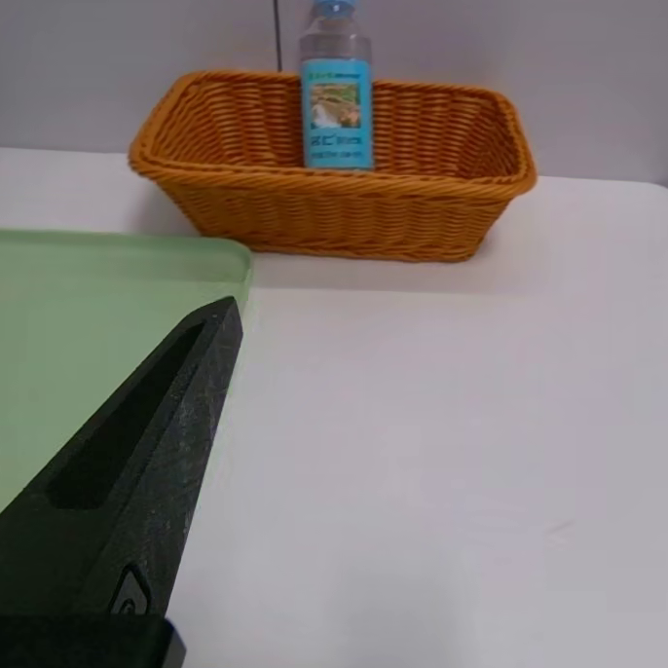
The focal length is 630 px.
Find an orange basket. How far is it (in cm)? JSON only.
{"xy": [413, 211], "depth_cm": 46.9}
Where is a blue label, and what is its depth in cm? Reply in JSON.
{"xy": [335, 78], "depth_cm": 49.9}
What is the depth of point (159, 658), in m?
0.06
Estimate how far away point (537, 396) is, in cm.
41.7
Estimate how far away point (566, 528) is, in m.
0.35
